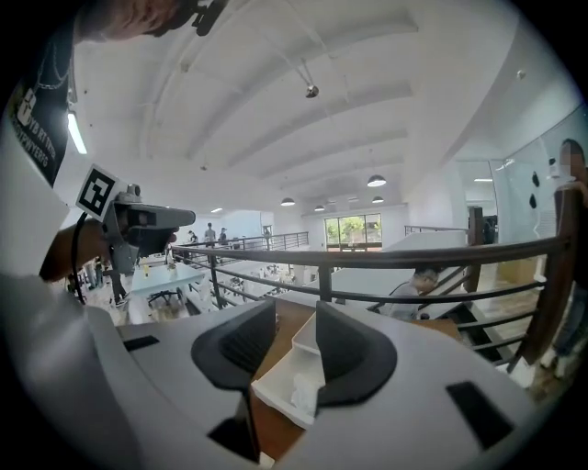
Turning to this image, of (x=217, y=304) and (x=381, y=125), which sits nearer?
(x=217, y=304)

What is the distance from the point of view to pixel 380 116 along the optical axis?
8.154 feet

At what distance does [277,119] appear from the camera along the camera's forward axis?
9.278 ft

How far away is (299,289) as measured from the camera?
33.94 inches

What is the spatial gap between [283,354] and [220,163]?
5.850 m

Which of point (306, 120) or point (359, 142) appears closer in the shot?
point (306, 120)

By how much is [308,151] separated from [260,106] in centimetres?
243.6

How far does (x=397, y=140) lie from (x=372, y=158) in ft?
4.273

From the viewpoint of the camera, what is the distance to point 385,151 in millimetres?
3904

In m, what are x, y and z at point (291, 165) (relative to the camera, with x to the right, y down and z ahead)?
(-0.108, -2.620, 5.028)

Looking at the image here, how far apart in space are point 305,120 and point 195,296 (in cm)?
460.8

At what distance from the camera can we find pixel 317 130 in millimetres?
3287

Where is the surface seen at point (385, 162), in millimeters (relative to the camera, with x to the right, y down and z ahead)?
(3477, -2740, 4402)

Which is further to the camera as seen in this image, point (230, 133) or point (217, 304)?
point (230, 133)

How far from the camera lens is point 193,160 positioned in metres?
3.676

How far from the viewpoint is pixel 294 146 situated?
4027 millimetres

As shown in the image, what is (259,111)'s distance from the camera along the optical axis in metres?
2.467

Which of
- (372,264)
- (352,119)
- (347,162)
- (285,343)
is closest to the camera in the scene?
(285,343)

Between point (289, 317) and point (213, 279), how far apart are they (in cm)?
137.8

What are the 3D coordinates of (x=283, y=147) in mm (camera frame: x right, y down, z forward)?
(-356, -2779, 4035)

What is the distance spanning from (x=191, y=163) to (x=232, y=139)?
1.927 meters

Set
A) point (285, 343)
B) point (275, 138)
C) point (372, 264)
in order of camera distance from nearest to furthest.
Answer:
1. point (285, 343)
2. point (372, 264)
3. point (275, 138)

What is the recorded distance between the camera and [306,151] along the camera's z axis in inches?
171.36
